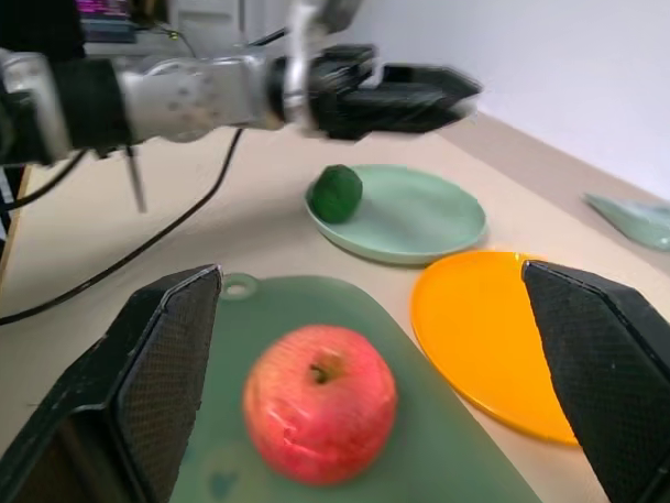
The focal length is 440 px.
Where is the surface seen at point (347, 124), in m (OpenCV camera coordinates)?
(0.009, -0.091, 0.311)

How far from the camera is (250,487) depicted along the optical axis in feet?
0.739

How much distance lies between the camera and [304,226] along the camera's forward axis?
0.451m

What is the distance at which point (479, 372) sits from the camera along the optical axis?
0.300 m

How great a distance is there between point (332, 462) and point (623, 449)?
0.154 m

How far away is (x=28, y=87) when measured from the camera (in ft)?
0.828

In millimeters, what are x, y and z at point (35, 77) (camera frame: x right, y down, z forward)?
(-179, -104, 255)

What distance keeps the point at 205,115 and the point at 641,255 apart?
18.26 inches

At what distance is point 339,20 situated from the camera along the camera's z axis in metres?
0.299

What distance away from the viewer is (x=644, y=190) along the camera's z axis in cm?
62.5

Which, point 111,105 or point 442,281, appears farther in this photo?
point 442,281

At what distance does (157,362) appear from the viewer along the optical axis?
6.6 cm

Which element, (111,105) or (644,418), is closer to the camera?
(644,418)

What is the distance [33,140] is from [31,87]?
0.031 m

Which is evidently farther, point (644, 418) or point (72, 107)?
point (72, 107)

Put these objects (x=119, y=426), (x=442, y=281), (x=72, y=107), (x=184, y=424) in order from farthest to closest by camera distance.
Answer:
(x=442, y=281)
(x=72, y=107)
(x=184, y=424)
(x=119, y=426)

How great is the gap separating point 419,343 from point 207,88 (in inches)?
9.33

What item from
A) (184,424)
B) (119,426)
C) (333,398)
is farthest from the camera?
(333,398)

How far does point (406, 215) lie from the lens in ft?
1.617

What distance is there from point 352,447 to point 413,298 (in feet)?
0.574

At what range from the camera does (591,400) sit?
75 mm

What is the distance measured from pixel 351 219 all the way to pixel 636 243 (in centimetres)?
32.5

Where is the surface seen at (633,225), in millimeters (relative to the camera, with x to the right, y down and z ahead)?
(355, -32, 515)
